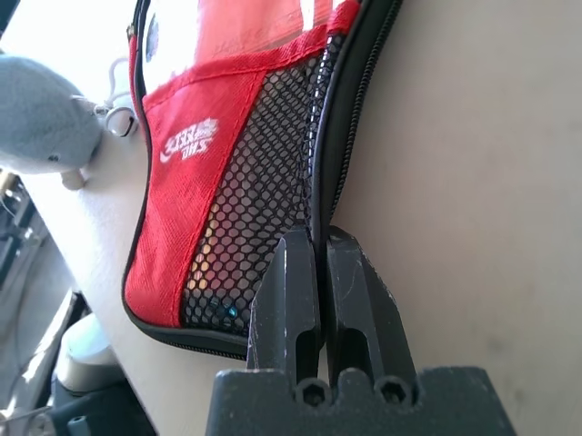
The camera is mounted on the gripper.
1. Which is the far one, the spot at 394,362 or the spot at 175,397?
The spot at 175,397.
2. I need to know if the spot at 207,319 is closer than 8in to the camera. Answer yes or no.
Yes.
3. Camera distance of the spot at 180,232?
Around 6in.
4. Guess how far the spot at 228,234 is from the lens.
Around 5in.
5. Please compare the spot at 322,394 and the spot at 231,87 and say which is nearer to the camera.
The spot at 322,394.
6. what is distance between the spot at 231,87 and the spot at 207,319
Around 4in.
